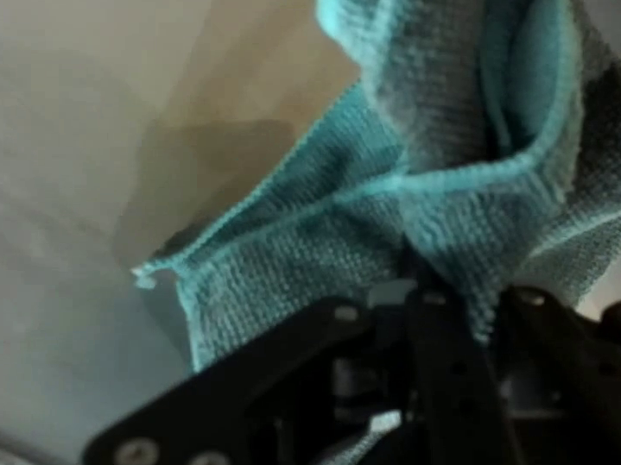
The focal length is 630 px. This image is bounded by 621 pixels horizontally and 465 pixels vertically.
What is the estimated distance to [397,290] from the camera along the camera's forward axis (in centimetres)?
14.3

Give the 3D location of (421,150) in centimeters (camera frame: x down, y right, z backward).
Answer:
(-1.8, 2.4, -13.4)

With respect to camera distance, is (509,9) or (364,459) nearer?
(364,459)

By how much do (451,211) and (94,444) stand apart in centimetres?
8.0

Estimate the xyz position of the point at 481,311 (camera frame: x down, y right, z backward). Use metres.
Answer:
(0.017, 0.036, -0.134)

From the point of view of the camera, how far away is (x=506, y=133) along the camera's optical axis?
0.437 ft

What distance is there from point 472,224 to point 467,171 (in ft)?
0.04

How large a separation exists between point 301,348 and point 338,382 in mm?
15

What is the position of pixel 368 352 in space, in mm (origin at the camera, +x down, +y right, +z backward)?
(23, 11, -120)

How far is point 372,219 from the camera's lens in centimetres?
15.1

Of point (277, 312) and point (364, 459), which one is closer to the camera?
point (364, 459)

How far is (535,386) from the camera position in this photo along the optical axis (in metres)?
0.11

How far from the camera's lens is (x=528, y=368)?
11.8 centimetres

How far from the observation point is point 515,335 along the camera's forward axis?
0.408ft

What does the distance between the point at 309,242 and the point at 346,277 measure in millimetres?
12

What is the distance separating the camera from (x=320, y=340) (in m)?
0.11

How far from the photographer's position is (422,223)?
136 millimetres

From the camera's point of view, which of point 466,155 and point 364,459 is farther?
point 466,155

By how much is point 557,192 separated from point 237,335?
0.09 m

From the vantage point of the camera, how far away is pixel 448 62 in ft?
0.42

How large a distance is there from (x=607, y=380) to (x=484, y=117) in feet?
0.20
